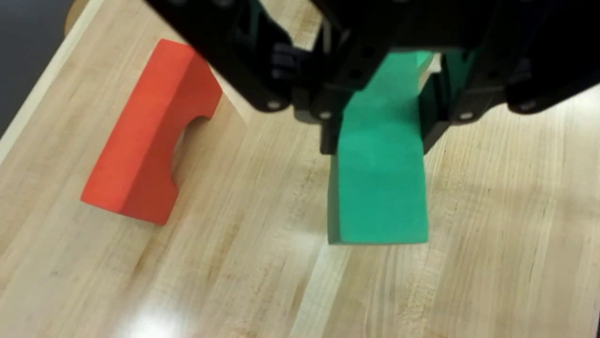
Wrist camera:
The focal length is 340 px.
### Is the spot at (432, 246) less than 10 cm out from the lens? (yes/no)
no

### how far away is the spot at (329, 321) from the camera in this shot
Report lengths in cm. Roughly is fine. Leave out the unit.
24

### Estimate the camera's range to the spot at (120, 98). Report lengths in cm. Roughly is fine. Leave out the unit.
31

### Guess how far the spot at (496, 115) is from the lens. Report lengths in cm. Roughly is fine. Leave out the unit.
26

